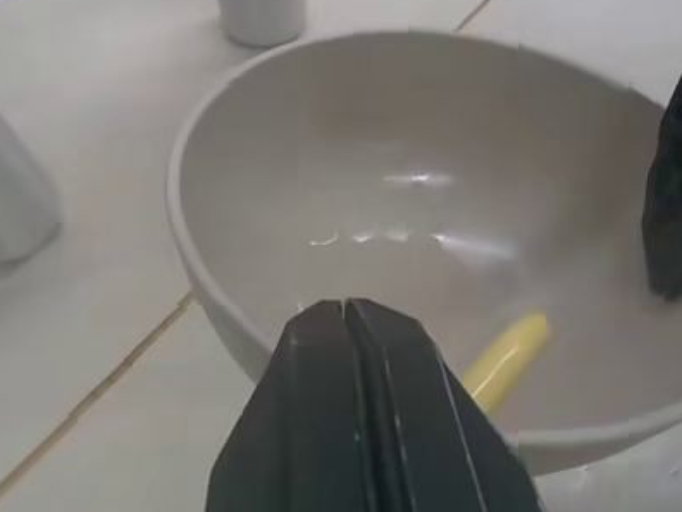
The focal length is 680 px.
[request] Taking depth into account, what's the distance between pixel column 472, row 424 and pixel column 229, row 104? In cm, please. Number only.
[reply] 12.8
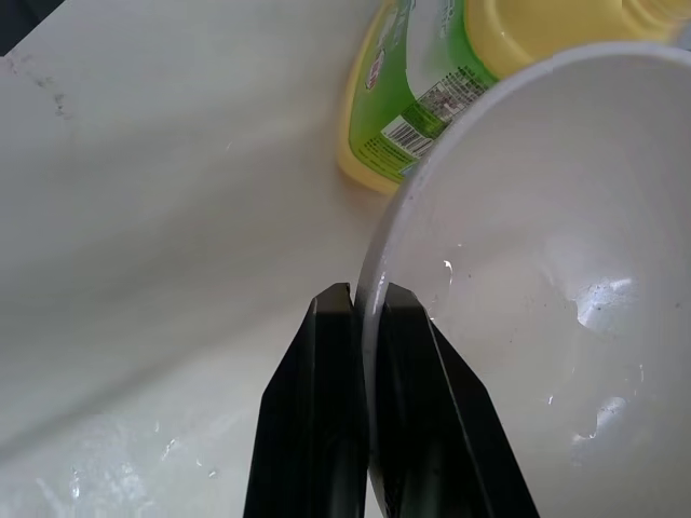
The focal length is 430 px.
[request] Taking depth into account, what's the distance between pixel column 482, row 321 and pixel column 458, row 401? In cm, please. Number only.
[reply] 7.5
